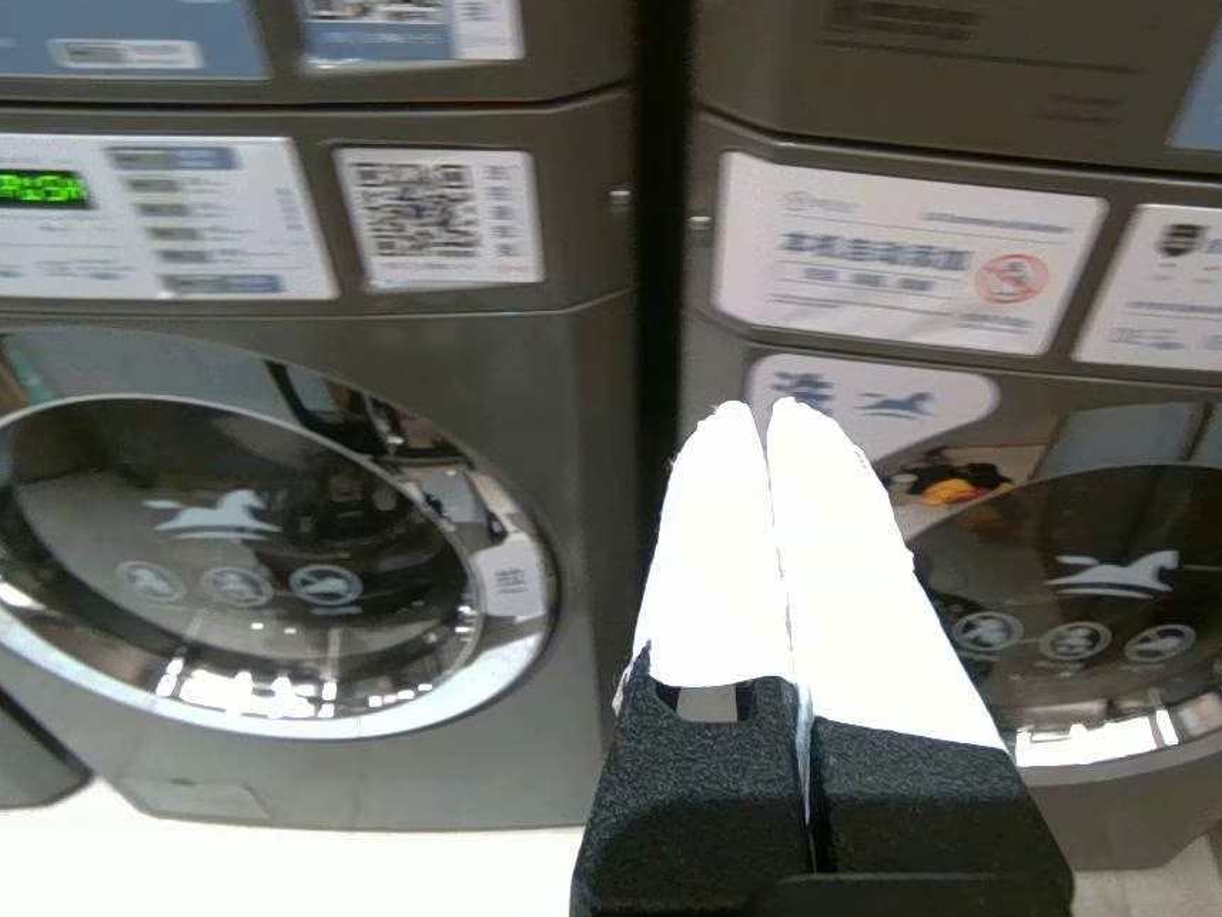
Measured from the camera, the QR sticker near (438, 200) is 50.6 centimeters away.
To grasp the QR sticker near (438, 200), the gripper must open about 10.2 centimeters.
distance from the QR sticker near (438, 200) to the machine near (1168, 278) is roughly 40.0 centimeters
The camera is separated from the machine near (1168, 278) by 49.5 centimeters.
